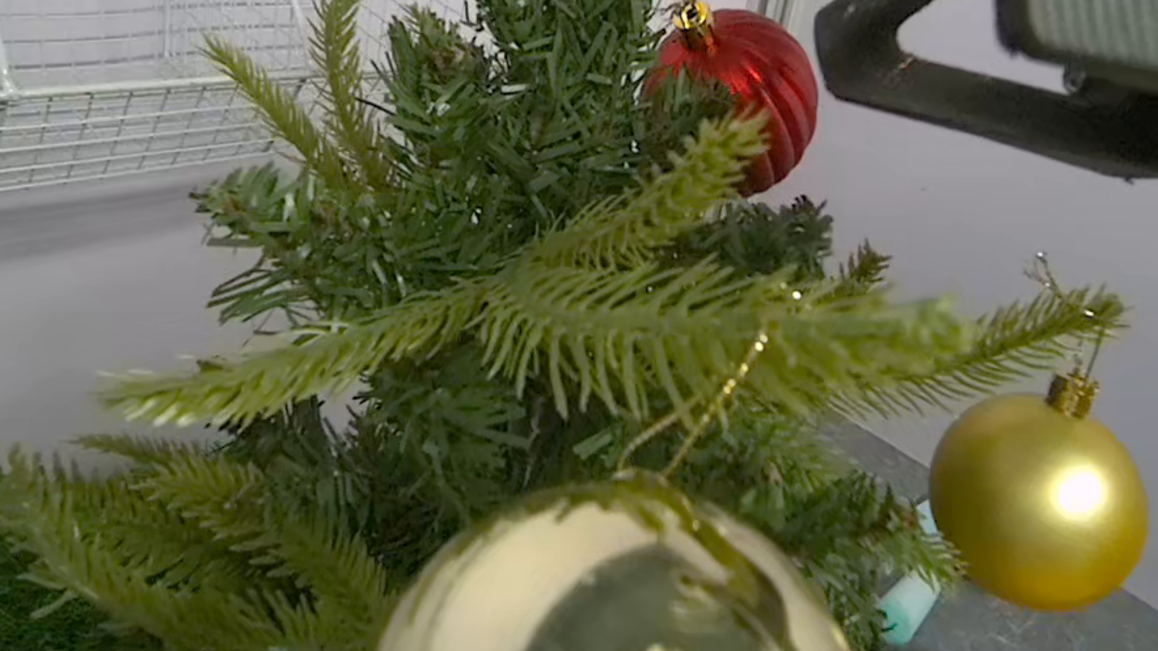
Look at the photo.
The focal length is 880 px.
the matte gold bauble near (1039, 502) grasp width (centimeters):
5.6
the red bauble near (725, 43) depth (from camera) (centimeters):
26.8
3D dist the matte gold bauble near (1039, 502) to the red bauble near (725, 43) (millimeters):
152
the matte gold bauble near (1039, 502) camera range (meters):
0.248
